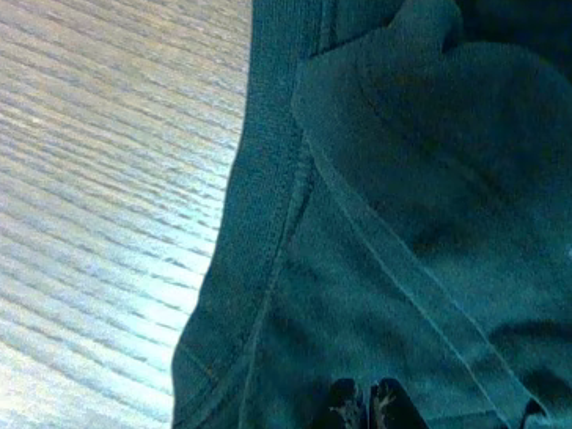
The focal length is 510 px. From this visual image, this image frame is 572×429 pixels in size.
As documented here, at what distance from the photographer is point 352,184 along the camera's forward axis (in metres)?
0.13

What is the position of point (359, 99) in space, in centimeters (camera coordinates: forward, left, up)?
(12.4, -1.8, 2.8)

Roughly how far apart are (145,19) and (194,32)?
1.3cm

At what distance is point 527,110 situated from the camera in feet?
0.38

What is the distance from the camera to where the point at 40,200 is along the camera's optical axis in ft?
0.53

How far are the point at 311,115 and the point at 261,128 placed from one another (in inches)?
0.65

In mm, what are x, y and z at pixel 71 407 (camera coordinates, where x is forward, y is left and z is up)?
(175, 68, -63)

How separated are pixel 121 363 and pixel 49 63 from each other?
0.296 ft

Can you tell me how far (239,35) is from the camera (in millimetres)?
137

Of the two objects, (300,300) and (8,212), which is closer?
(300,300)

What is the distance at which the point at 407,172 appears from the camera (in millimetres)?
125

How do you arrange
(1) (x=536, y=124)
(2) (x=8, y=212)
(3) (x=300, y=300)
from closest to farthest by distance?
1. (1) (x=536, y=124)
2. (3) (x=300, y=300)
3. (2) (x=8, y=212)

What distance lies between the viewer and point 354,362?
5.50 inches

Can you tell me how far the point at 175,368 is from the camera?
0.15 meters

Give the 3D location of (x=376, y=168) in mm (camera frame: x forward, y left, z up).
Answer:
(126, -23, 11)

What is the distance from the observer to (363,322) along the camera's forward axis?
5.42 inches

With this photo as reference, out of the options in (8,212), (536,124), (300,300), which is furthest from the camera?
(8,212)

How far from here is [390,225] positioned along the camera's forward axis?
127 mm

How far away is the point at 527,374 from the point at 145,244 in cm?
11.3

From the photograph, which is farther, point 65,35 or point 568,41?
point 65,35

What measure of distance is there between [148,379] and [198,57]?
9.9 centimetres

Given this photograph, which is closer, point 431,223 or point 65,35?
point 431,223

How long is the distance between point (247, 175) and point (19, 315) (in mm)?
88
